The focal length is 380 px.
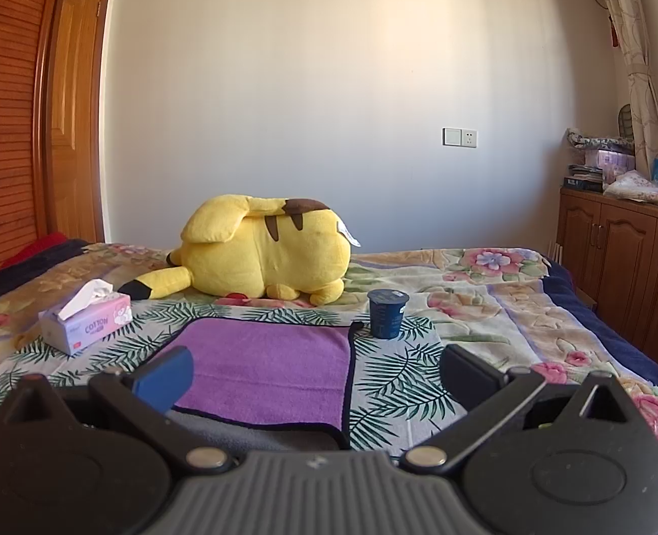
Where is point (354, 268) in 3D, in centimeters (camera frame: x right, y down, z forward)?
(6.8, 0.3, 100.2)

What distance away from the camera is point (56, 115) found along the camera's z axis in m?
1.367

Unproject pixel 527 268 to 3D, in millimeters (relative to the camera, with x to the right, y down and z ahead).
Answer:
(557, 5, 944)

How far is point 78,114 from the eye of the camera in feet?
5.053

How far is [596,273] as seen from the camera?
52.83 inches

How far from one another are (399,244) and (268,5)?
4.606ft

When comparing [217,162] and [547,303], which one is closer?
[547,303]

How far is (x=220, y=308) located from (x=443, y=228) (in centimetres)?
136.1

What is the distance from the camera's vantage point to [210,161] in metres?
1.787

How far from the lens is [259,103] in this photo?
1.689m

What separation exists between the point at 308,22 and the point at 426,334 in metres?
1.640

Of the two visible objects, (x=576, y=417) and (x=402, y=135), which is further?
(x=402, y=135)

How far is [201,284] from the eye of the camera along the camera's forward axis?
78.0cm

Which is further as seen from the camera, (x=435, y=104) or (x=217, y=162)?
(x=217, y=162)

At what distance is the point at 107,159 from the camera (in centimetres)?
181.6

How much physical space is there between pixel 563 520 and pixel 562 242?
6.581 feet

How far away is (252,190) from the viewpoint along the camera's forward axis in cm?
181.5

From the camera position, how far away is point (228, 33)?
1.592 meters

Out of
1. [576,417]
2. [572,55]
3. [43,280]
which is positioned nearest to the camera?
[576,417]

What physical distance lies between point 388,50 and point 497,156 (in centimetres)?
73.8

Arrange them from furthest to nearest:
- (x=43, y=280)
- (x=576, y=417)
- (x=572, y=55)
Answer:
1. (x=572, y=55)
2. (x=43, y=280)
3. (x=576, y=417)

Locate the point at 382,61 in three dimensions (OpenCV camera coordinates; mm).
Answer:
(260, -982, 1586)

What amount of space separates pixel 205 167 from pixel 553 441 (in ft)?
6.386
